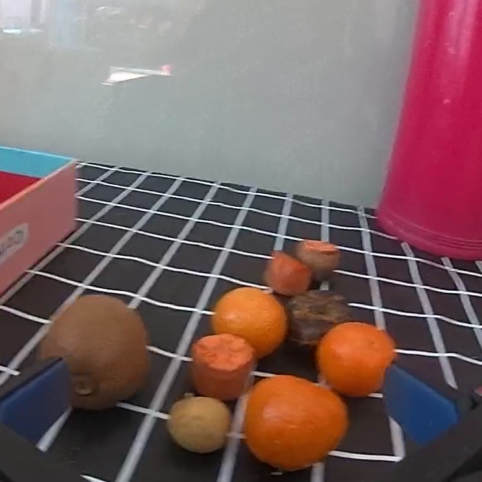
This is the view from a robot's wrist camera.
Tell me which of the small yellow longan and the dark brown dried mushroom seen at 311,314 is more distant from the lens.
the dark brown dried mushroom
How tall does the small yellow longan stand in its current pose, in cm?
2.2 cm
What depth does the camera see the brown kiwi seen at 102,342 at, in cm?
19.3 cm
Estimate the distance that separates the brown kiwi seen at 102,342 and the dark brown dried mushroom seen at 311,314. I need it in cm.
12.0 cm
